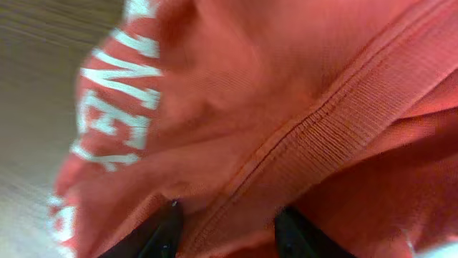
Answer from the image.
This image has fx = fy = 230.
The sideways and vertical offset from the gripper's axis to the cloth at <265, 104> is 0.016 m to the right and 0.039 m up.
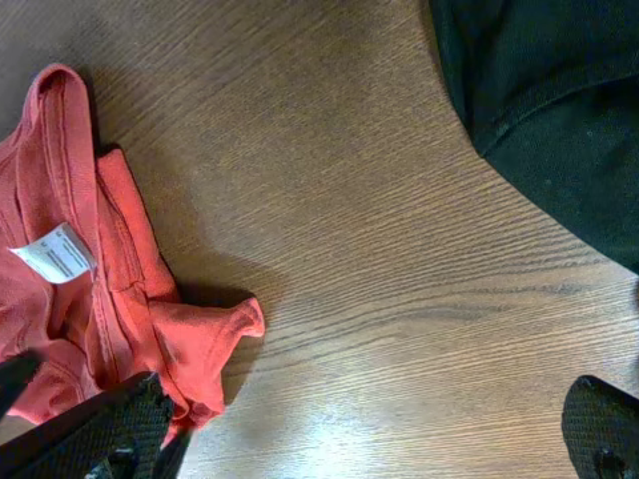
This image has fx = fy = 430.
The sideways and vertical offset from the gripper's axis to the black garment at <622, 95> is 0.093 m to the right and 0.054 m up.
